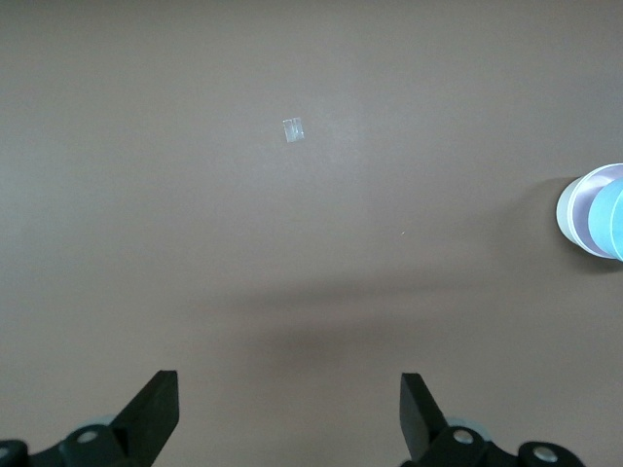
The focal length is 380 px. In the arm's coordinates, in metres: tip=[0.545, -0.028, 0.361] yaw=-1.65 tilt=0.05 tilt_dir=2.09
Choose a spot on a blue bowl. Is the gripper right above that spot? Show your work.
Blue bowl: at (606, 208)
Spot straight below the gripper: (318, 251)
Offset right in the picture ≈ 0.338 m
Offset up in the picture ≈ 0.057 m
Picture right, in the arm's axes = (cos(yaw), sin(yaw)) = (cos(-1.65), sin(-1.65)) = (-0.079, -0.997)
Picture up, in the arm's axes = (-sin(yaw), cos(yaw)) = (0.997, -0.079)
Move = offset right × picture right + offset up × picture up = 0.338 × (-0.079, -0.997) + 0.057 × (0.997, -0.079) = (0.030, -0.341) m
New position = tip + move = (0.545, -0.028) + (0.030, -0.341) = (0.575, -0.369) m
Distance to move = √(0.030² + (-0.341)²) = 0.342 m
Lined up (within 0.02 m)? 0.342 ≥ 0.02, so no
